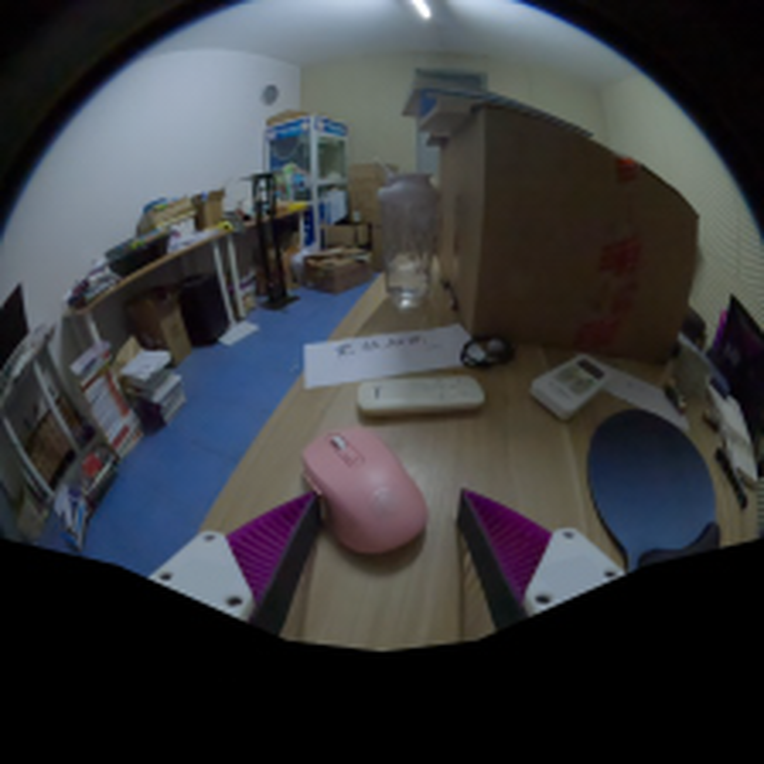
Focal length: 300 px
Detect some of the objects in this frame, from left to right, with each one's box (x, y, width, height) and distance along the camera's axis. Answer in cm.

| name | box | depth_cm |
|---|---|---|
| stack of books | [119, 351, 65, 75] | 116.6 |
| large cardboard box | [126, 286, 65, 79] | 143.7 |
| large cardboard box | [136, 198, 58, 37] | 149.6 |
| large cardboard box | [194, 191, 31, 41] | 172.0 |
| metal shelving unit | [266, 116, 82, 130] | 239.6 |
| pink computer mouse | [304, 426, 122, 127] | 16.8 |
| large cardboard box | [304, 249, 68, 44] | 237.5 |
| white paper strip | [304, 324, 167, 65] | 35.8 |
| large cardboard box | [321, 222, 51, 27] | 272.1 |
| large cardboard box | [348, 164, 51, 61] | 254.1 |
| white remote control | [358, 375, 126, 41] | 28.1 |
| clear glass vase | [379, 174, 61, 136] | 37.0 |
| white remote control | [532, 355, 75, 65] | 28.6 |

